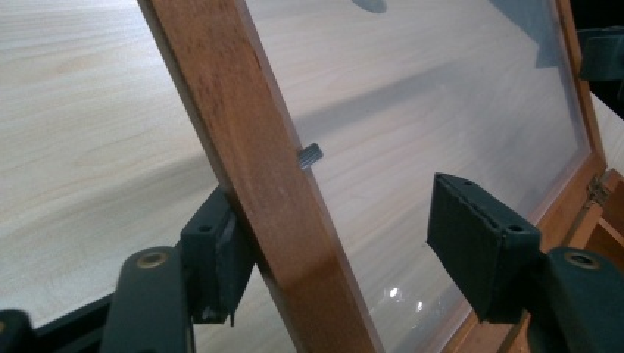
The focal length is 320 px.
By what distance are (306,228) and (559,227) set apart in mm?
177

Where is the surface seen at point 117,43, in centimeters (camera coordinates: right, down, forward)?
(-12.3, -8.4, 20.0)

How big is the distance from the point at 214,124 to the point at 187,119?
132mm

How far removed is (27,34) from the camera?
0.182m

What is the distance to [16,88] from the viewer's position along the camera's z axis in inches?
6.45

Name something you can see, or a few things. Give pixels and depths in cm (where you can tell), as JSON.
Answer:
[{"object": "small grey clip", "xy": [311, 155]}, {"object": "hinge", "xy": [598, 193], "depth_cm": 20.1}]

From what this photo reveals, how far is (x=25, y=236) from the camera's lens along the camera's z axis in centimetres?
13.3

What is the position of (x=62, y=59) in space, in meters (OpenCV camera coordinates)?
(-0.143, -0.067, 0.181)

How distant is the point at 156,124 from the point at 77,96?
0.142 feet

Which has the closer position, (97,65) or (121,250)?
(121,250)

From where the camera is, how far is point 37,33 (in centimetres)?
18.5

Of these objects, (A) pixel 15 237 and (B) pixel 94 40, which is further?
(B) pixel 94 40

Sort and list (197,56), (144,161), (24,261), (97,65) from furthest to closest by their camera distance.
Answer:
(97,65) > (144,161) > (24,261) > (197,56)

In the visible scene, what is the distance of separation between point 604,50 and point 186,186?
0.240 meters

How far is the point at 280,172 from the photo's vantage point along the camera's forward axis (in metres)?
0.077

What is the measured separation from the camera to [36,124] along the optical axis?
0.158 meters

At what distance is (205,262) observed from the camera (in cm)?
6.5

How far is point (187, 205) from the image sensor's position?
0.532 feet
